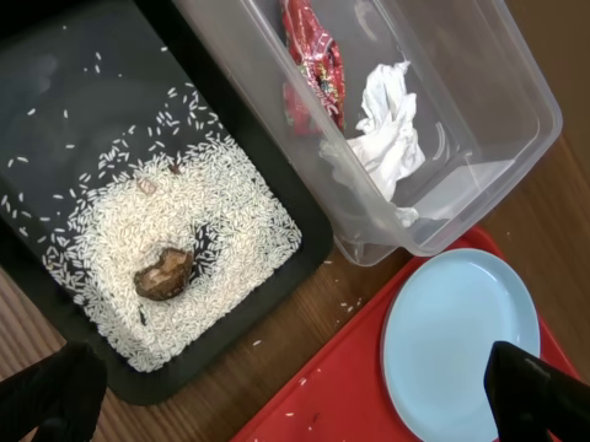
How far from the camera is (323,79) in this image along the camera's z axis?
34.3 cm

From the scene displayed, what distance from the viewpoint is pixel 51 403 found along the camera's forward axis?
7.6cm

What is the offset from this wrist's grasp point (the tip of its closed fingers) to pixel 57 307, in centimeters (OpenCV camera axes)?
(-15.6, 2.3, 16.6)

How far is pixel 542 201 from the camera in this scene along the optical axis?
0.450m

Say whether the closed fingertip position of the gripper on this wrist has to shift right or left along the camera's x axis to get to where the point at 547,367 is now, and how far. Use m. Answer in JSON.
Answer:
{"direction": "right", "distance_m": 0.049}

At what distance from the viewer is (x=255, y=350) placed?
12.69 inches

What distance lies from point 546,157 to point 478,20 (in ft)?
0.720

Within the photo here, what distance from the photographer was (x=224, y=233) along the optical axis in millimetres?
317

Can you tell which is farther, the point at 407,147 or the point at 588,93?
the point at 588,93

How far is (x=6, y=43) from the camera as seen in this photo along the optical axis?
27.3 cm

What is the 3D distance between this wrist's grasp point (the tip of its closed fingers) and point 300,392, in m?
0.260

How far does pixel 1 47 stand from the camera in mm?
272

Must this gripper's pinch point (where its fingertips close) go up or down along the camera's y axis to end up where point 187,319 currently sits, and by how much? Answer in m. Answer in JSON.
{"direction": "down", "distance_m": 0.041}

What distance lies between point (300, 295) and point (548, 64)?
380 millimetres

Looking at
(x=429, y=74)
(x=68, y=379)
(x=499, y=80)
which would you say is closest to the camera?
(x=68, y=379)

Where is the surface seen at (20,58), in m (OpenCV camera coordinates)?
(-0.191, -0.113, 0.276)

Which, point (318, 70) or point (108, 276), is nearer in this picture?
point (108, 276)

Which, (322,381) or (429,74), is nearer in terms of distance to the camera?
(322,381)

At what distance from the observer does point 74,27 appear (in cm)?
28.9

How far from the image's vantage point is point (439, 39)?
0.360 m

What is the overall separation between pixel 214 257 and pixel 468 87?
0.274 m

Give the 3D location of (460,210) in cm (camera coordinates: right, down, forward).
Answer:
(12.0, -0.8, 28.8)

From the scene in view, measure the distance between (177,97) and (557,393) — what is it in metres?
0.306

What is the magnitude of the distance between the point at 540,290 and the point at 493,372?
417 mm

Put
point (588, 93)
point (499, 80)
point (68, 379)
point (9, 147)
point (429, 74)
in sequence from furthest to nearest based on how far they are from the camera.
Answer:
1. point (588, 93)
2. point (429, 74)
3. point (499, 80)
4. point (9, 147)
5. point (68, 379)

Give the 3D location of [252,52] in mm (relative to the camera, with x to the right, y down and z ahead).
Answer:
(-33, -131, 310)

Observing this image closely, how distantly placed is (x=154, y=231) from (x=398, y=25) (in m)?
0.296
